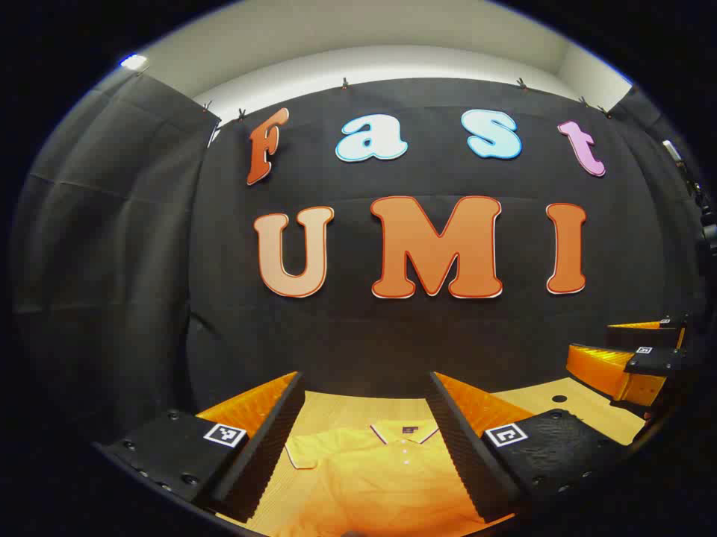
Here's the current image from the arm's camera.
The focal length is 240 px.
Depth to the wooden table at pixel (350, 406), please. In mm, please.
621mm
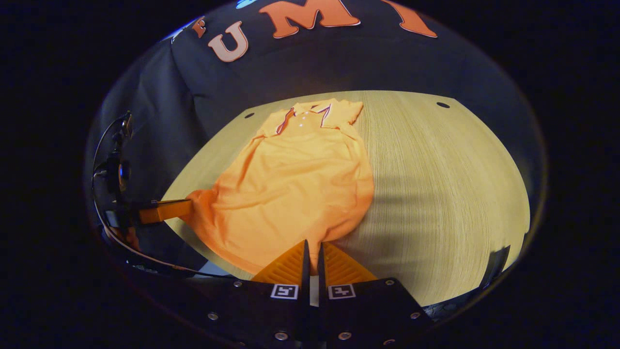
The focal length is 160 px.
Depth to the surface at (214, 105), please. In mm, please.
647mm
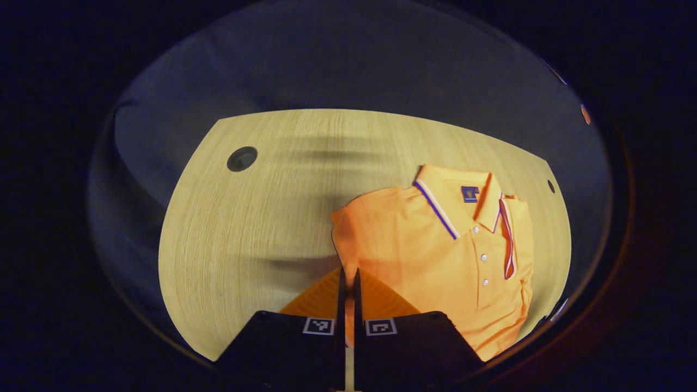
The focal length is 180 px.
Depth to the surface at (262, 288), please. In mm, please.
164mm
